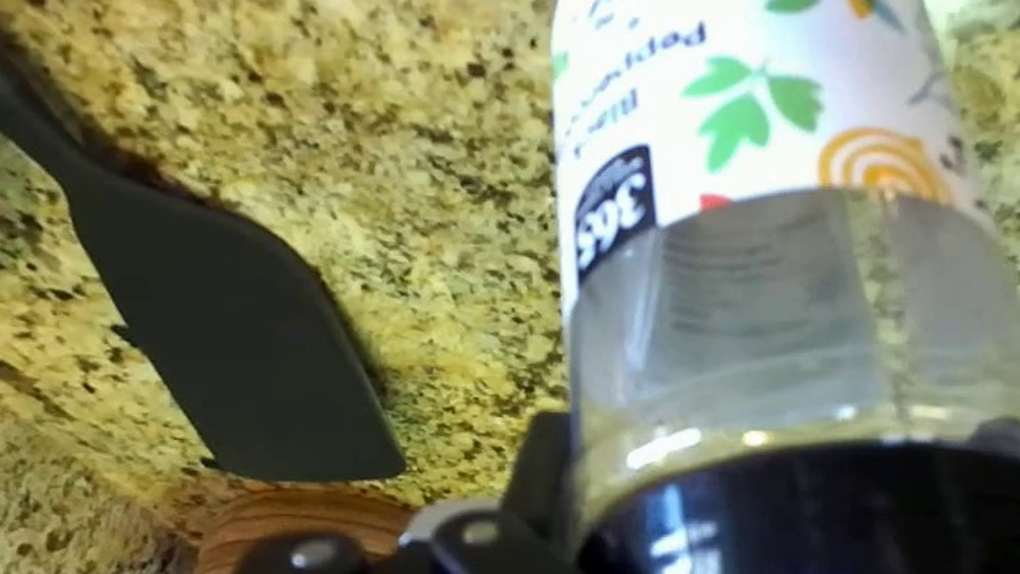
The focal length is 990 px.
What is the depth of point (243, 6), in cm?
26.5
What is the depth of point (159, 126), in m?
0.308
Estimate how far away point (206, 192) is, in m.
0.329
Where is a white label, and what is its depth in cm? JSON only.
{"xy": [745, 58], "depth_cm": 14.5}
